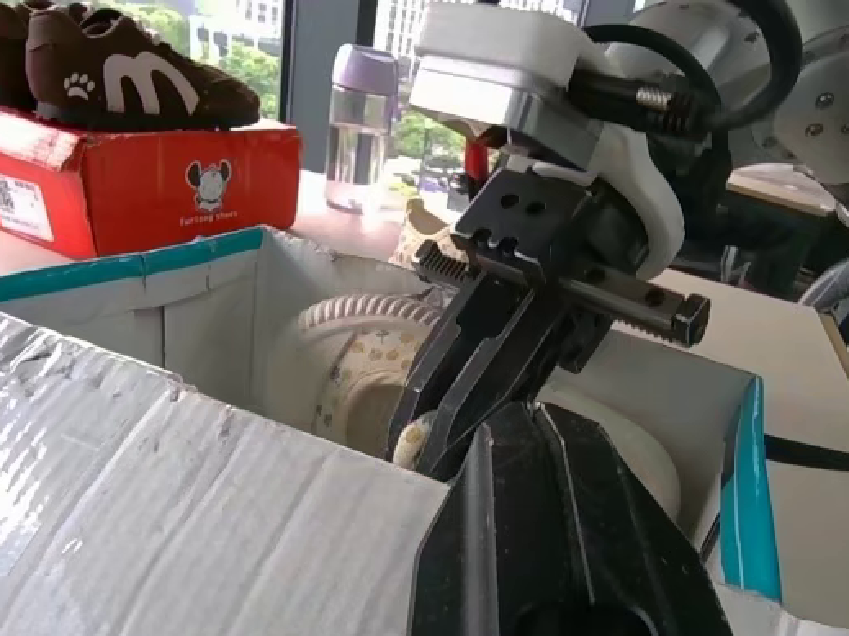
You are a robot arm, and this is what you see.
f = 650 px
[request] Is the width of the lid at (365, 69) above 3.1 cm?
[reply] yes
[request] Report the longest visible dimension of the lid at (365, 69). Measure in centimeters.
[reply] 6.4 cm
[request] Which one's nearer, the red box or the lid at (365, 69)?
[reply] the red box
